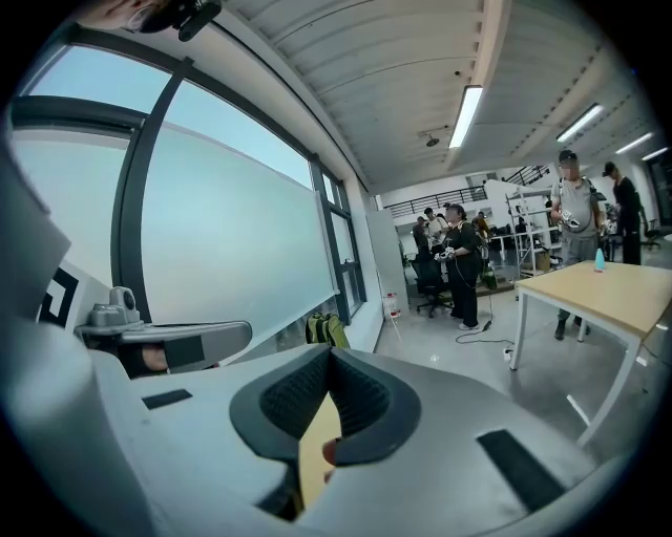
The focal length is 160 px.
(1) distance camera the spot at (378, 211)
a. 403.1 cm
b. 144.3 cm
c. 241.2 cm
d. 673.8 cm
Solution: c.
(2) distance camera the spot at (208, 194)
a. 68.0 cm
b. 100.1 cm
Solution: a.
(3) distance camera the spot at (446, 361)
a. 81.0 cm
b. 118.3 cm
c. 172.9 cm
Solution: b.
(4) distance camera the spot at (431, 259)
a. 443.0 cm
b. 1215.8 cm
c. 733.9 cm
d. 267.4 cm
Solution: d.
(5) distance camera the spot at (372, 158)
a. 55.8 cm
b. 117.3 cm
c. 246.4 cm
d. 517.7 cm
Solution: c.
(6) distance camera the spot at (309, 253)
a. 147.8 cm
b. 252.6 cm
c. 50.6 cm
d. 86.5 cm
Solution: a.
